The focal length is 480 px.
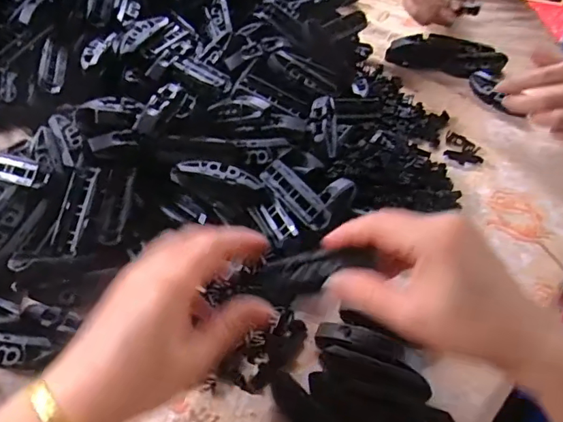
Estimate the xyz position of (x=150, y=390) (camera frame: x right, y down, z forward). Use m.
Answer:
(-0.064, 0.088, 0.235)

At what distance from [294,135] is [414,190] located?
10.9 centimetres

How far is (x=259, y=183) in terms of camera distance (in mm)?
376

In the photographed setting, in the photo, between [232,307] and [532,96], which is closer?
[232,307]

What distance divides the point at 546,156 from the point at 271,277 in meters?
0.28

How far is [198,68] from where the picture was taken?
456mm

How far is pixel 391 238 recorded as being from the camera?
265mm

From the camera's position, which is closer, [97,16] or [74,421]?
[74,421]

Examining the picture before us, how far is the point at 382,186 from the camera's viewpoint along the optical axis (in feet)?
1.30

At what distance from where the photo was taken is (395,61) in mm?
536

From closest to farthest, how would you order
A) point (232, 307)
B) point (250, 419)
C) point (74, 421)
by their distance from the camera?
point (74, 421), point (232, 307), point (250, 419)

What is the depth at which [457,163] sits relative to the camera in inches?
17.36

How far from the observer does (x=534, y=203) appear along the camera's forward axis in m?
0.40

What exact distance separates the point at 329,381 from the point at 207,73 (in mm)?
296

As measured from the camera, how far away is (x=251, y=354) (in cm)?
33.2

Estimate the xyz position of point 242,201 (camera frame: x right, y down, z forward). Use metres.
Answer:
(-0.032, -0.008, 0.389)

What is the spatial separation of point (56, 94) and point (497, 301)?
41.4 centimetres

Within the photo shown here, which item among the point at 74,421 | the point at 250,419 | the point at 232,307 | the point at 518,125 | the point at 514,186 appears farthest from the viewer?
the point at 518,125

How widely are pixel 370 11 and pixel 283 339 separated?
462 mm

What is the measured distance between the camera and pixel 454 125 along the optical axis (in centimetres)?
47.2

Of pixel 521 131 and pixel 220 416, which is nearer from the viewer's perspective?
pixel 220 416

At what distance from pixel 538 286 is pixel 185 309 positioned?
26.7 cm

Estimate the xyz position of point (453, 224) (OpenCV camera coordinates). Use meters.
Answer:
(0.090, 0.007, 0.249)
